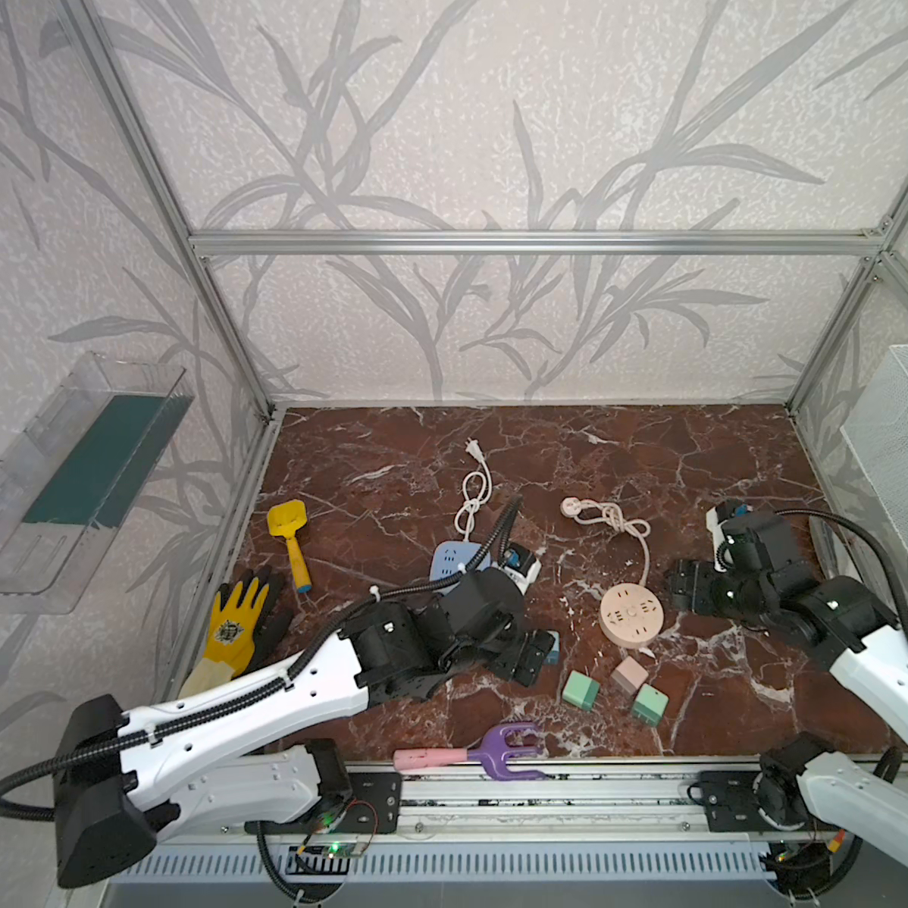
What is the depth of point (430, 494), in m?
1.092
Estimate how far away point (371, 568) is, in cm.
98.7
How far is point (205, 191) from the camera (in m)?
0.909
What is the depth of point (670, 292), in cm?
107.7
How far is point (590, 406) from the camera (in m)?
1.248
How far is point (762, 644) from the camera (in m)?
0.898
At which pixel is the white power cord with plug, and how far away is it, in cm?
(477, 486), 109.5 cm
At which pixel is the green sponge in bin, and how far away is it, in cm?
(106, 469), 65.4 cm
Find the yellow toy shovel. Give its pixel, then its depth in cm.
(285, 519), 102.8 cm
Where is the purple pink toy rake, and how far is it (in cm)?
(494, 752), 78.2 cm
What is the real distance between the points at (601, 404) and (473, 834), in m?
0.844
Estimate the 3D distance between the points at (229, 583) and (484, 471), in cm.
49.9
